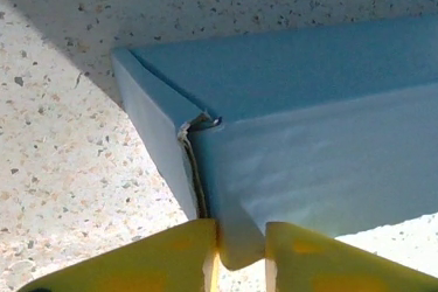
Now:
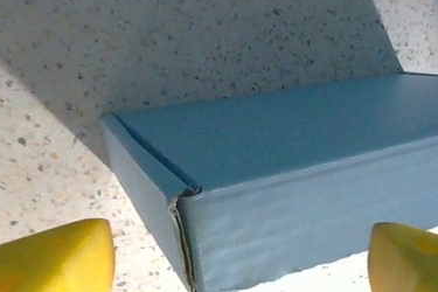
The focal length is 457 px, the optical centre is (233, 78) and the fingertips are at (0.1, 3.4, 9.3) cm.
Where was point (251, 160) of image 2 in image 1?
[278, 92]
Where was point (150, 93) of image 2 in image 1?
[161, 27]
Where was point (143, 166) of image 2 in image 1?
[154, 97]
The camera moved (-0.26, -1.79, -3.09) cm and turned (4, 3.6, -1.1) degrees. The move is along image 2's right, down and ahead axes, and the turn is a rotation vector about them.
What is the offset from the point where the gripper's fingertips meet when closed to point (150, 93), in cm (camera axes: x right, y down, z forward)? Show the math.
Same point in image 1: (161, 27)
Lens distortion: small
Corrected for the turn = (161, 27) rotated by (-4, -3.6, 1.1) degrees = (132, 57)
Shift in y = 57 − 93 = -36 px
Pixels from centre = 57 − 78 = -21 px
Depth = (focal length × move down − pixels from centre × move ahead) ÷ shift = (457 × (-1.79) − (-21) × (-3.09)) ÷ (-36) = (-818.03 − 64.89) ÷ (-36) = -882.92 ÷ (-36) = 24.5 cm
Right of the camera = (x − centre x) × depth ÷ focal length = (150 − 233) × 24.5 ÷ 457 = -4.4 cm
Down from the camera = (y − centre y) × depth ÷ focal length = (93 − 78) × 24.5 ÷ 457 = 0.8 cm
Offset = (right, down, depth) − fingertips = (-4.4, 0.8, 24.5) − (0.1, 3.4, 9.3) = (-4.5, -2.6, 15.2) cm
Between the fingers? no
